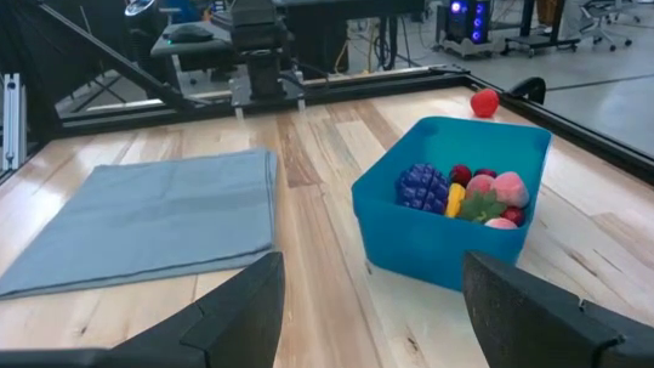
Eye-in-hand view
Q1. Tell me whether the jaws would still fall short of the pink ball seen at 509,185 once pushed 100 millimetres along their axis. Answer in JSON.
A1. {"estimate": true}

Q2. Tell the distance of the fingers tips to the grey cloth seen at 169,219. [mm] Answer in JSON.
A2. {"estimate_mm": 341}

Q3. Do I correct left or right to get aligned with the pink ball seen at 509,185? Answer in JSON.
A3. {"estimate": "right"}

